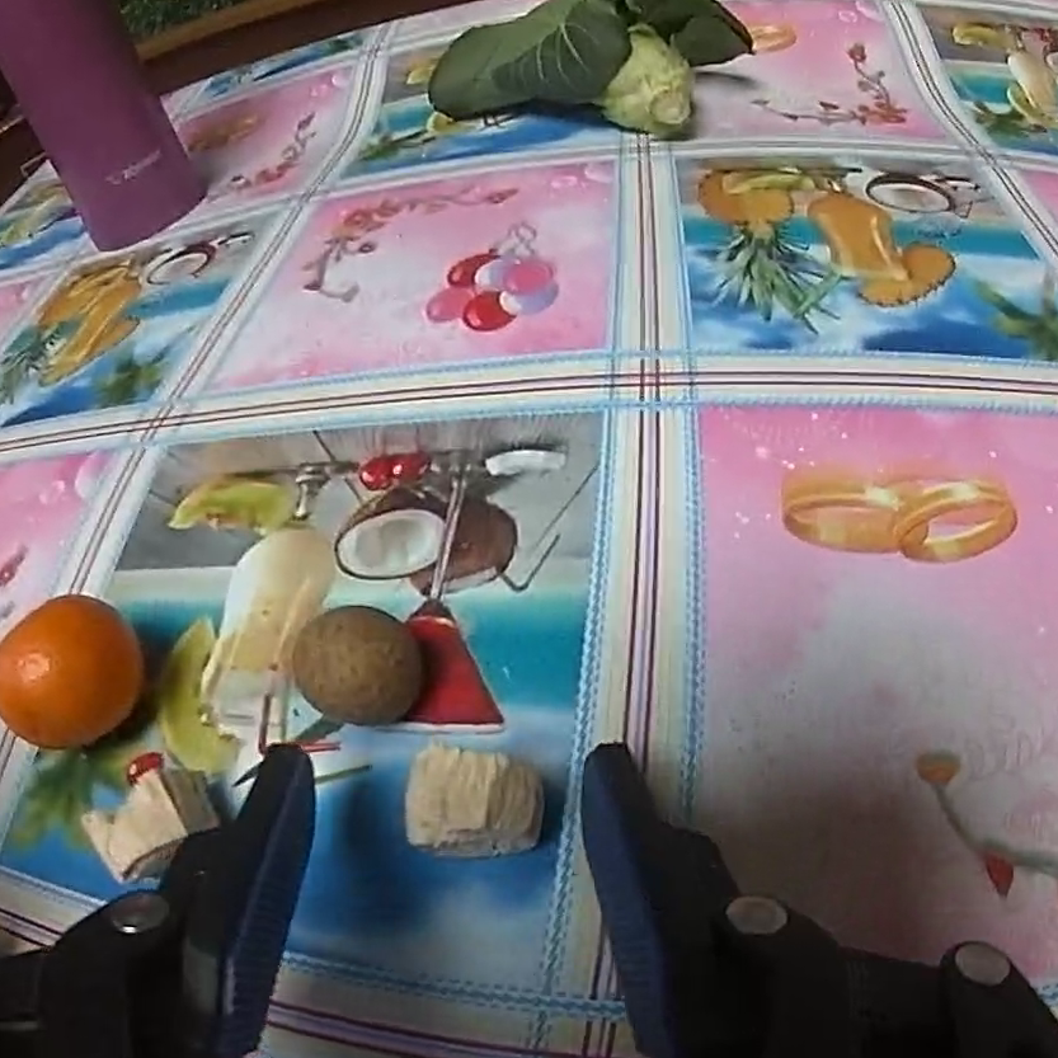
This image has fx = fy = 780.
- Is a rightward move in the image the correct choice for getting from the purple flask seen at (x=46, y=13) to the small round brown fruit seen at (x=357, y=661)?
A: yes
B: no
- A: yes
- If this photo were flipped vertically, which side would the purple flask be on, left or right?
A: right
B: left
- B: left
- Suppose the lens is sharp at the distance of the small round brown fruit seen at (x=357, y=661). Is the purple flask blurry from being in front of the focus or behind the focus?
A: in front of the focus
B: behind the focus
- B: behind the focus
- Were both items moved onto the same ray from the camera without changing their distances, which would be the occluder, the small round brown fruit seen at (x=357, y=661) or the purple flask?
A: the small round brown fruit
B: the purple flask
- A: the small round brown fruit
